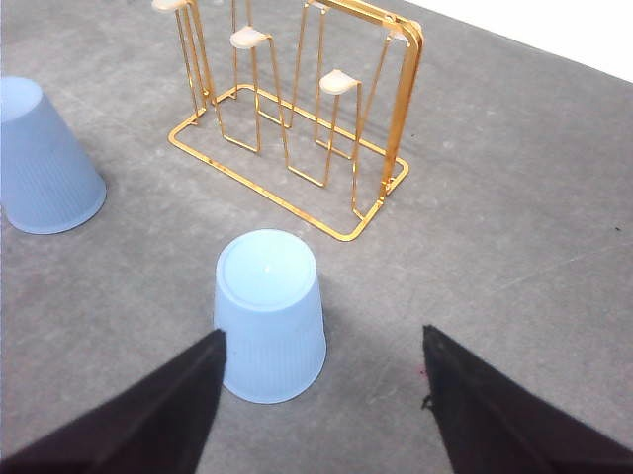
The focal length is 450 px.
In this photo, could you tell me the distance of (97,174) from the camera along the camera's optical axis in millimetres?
407

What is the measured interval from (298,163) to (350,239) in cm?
11.0

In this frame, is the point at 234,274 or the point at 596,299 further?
the point at 596,299

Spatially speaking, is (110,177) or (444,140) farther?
(444,140)

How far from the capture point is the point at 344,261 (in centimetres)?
38.8

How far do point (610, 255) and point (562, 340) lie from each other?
11.4 centimetres

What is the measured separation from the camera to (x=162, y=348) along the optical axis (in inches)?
12.94

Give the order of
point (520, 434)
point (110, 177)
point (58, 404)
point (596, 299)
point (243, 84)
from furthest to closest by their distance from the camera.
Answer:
point (243, 84), point (110, 177), point (596, 299), point (58, 404), point (520, 434)

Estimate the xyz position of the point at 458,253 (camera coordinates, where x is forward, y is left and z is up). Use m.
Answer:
(0.402, -0.120, -0.016)

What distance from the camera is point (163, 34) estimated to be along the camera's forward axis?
1.932ft

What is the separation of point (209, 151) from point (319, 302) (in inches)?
9.74

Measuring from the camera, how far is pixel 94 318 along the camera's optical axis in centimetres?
33.9

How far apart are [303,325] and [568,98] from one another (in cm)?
49.2

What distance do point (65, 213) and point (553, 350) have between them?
1.342 feet

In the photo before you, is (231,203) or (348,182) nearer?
(231,203)

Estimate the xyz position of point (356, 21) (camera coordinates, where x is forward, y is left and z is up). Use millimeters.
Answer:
(648, -45, 309)

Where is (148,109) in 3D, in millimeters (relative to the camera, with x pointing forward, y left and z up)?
(495, 194, 139)

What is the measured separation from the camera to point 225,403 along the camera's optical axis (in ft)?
1.011

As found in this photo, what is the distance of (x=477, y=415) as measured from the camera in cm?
9.1

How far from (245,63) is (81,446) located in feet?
1.808

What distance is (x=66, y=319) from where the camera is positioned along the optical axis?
1.106 ft

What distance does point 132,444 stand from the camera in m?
0.073

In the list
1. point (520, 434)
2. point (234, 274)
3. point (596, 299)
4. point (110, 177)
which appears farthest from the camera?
point (110, 177)
